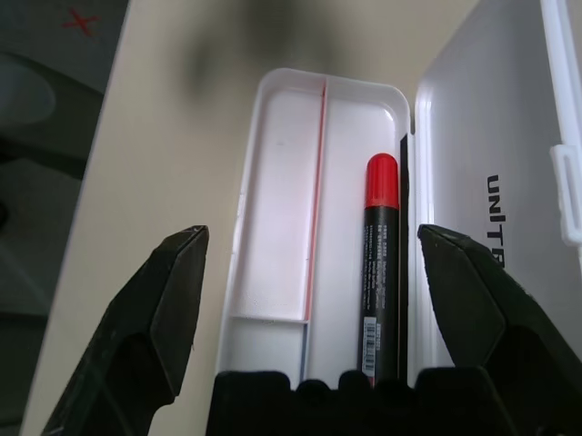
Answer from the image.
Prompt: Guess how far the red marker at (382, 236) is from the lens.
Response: approx. 17.6 cm

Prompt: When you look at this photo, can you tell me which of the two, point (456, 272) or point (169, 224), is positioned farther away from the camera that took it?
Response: point (169, 224)

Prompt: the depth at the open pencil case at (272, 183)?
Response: approx. 19.3 cm

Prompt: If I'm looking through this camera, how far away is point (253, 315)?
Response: approx. 17.0 cm

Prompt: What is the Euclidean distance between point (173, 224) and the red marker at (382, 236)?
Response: approx. 10.5 cm

